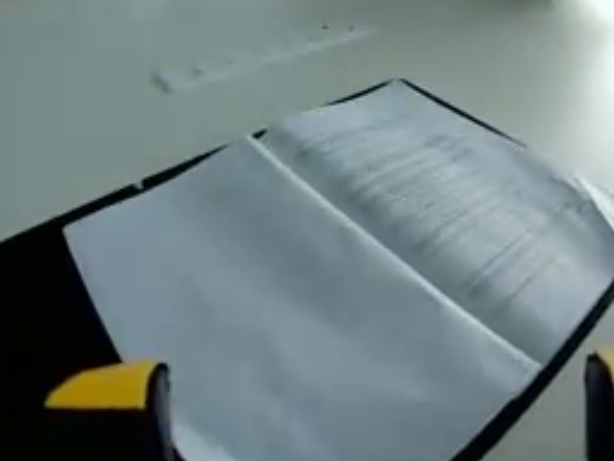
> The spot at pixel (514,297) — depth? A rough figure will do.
Estimated at 30 cm.
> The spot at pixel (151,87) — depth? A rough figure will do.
Estimated at 52 cm.
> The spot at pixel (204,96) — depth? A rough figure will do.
Estimated at 50 cm.
